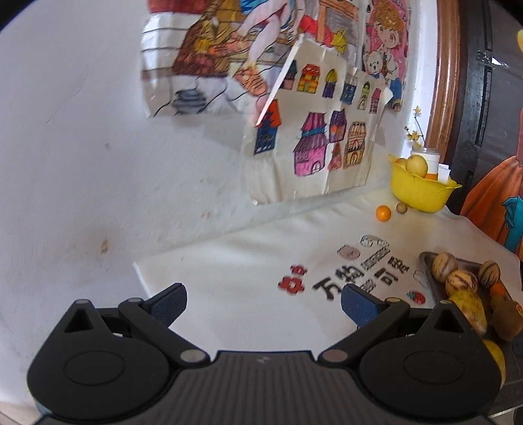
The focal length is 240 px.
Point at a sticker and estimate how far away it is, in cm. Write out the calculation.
Location: (349, 253)
Endpoints: (339, 248), (358, 257)
Size in the image = √((358 - 339)² + (257 - 248)²) = 21 px
Actual size ≈ 3.3 cm
Depth = focal length × actual size / size in the image = 240 × 3.3 / 21 = 37.7 cm
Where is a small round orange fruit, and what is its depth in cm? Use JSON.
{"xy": [384, 213], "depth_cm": 45.7}
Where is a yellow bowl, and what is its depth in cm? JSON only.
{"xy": [424, 195], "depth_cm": 49.4}
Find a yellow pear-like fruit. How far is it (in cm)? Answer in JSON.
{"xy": [416, 164], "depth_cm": 46.3}
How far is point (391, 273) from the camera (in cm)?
32.2
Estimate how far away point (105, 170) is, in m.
0.219
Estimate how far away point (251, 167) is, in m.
0.338
